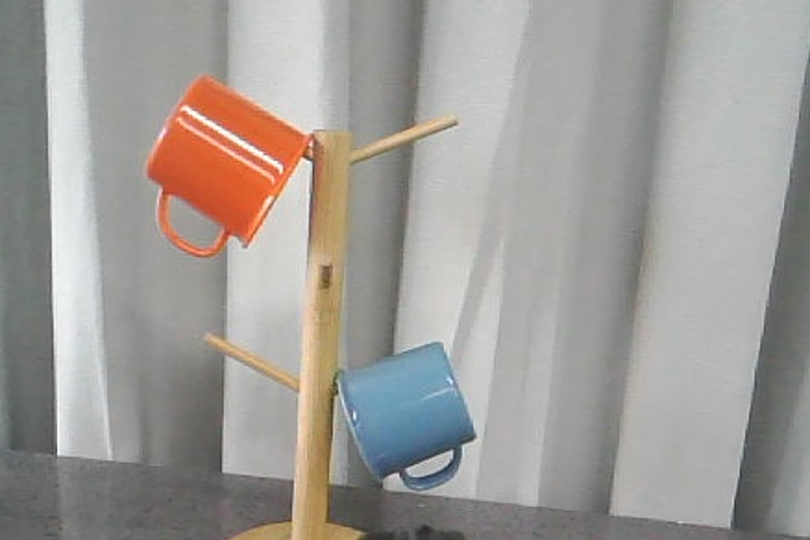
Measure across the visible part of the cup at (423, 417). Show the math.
True size ≈ 6.9 cm
Opposite edges: (354, 439), (465, 404)
Size in the image = √((465 − 354)² + (439 − 404)²) = 116 px
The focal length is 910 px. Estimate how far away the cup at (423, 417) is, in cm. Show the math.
Distance from the camera = focal length × true size ÷ size in the image = 910 × 6.9 ÷ 116 = 54.1 cm
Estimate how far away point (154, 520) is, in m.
0.658
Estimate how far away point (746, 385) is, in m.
0.676
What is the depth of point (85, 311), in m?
0.690
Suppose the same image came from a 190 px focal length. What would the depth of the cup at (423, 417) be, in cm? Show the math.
Distance from the camera = focal length × true size ÷ size in the image = 190 × 6.9 ÷ 116 = 11.3 cm
